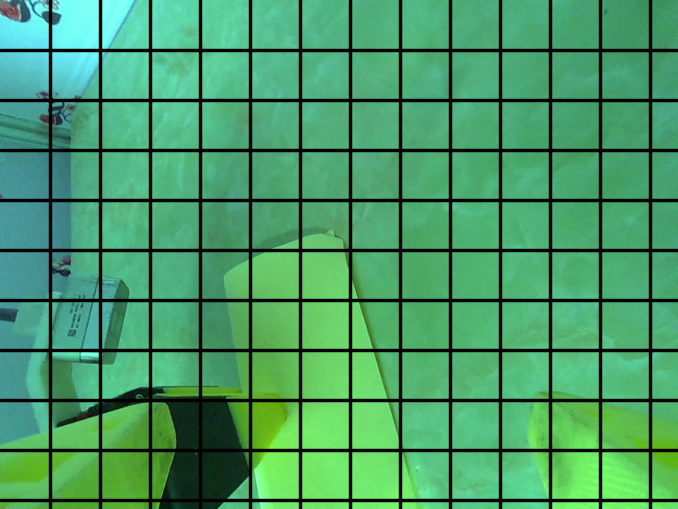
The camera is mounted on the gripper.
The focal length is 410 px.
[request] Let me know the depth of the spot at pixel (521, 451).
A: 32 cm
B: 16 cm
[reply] B
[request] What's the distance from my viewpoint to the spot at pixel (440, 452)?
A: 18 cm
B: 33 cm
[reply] A
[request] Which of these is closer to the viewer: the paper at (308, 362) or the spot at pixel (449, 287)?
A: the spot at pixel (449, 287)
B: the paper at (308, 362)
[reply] A
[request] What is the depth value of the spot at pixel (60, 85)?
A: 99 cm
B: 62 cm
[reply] B
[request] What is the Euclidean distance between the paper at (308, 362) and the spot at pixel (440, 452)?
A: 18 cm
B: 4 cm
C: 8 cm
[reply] C
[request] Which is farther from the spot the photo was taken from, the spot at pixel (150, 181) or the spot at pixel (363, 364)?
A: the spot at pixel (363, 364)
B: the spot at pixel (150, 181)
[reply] B
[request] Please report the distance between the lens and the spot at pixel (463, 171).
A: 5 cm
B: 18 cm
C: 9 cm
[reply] B
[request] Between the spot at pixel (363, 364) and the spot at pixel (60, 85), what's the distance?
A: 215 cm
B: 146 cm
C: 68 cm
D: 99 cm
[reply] C
